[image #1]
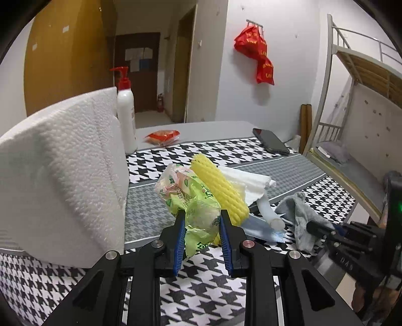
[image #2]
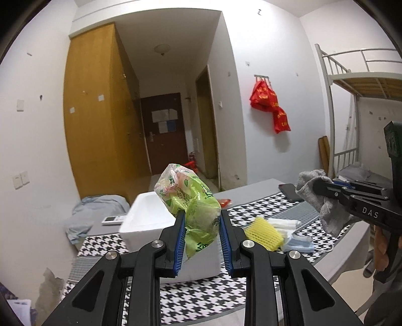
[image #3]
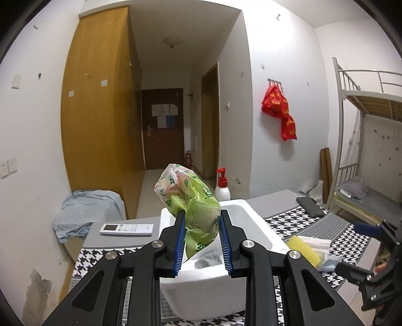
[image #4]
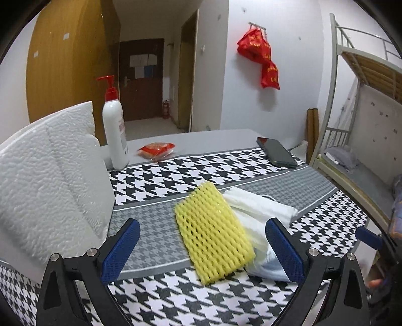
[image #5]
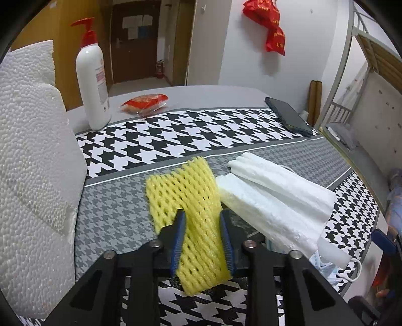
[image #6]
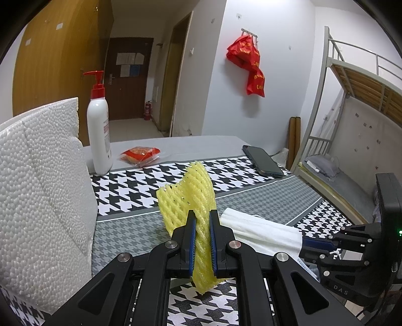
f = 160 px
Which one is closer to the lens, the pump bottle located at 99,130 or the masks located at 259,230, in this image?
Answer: the masks
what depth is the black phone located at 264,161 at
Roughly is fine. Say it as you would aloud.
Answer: forty centimetres
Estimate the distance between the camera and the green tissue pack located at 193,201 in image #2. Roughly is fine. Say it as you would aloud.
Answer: eleven centimetres
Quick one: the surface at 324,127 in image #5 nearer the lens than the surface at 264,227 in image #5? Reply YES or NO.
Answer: NO
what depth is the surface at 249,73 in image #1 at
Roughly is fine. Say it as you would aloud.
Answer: one hundred twenty centimetres
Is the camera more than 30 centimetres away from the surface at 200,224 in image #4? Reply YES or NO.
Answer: NO
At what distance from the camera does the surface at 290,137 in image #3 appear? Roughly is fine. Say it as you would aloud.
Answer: one hundred forty-seven centimetres
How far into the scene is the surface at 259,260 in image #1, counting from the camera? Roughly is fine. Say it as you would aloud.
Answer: six centimetres
